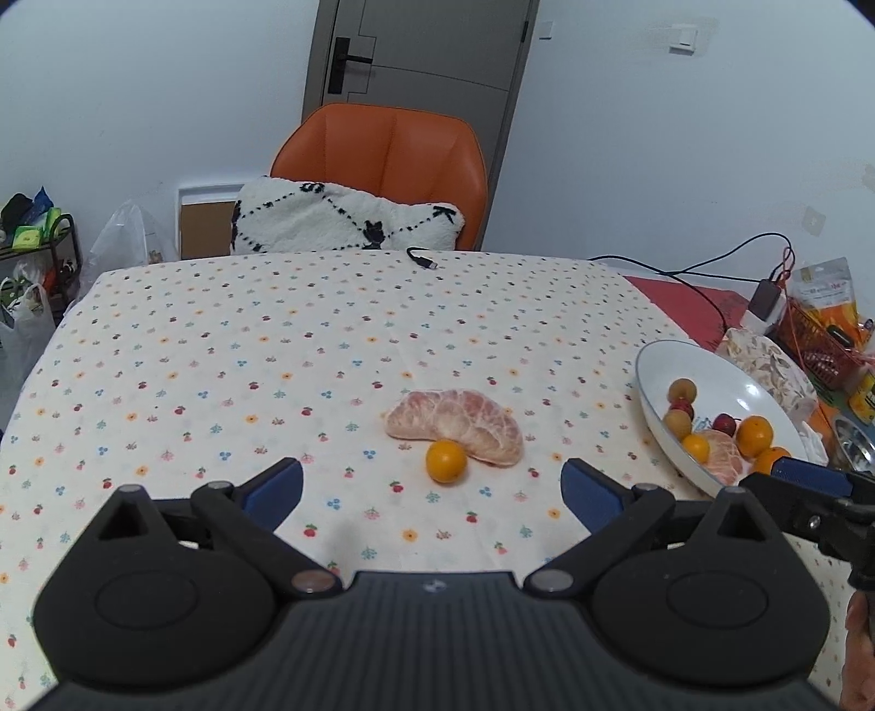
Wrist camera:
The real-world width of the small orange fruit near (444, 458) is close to 23 mm.
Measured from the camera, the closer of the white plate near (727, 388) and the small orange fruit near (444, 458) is the small orange fruit.
